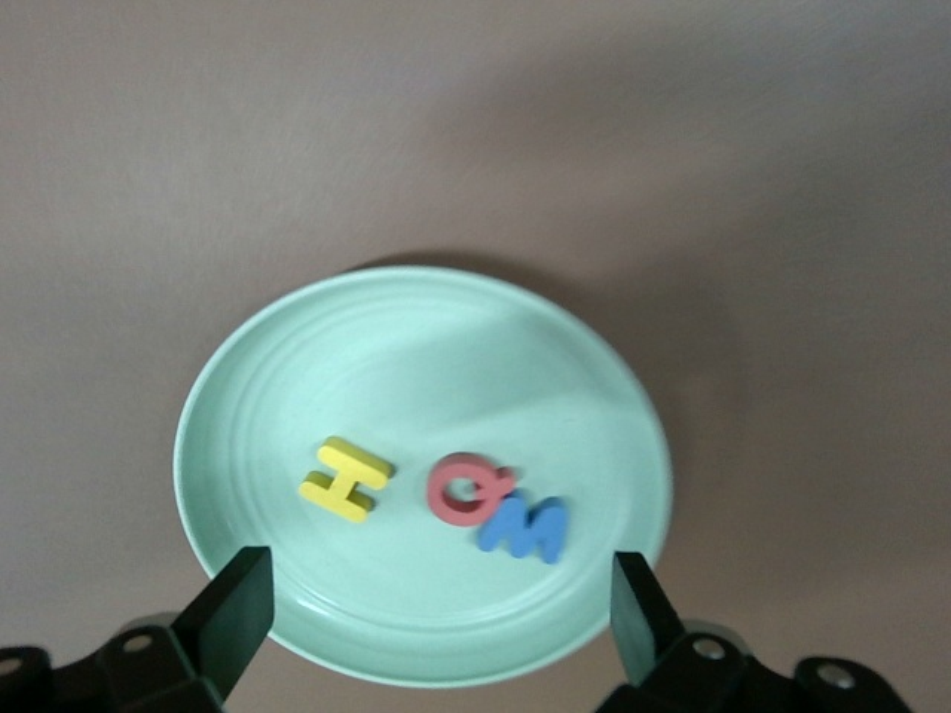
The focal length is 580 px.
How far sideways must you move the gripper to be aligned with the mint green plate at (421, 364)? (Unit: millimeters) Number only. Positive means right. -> -14
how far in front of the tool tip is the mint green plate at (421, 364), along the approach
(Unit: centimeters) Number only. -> 7.6
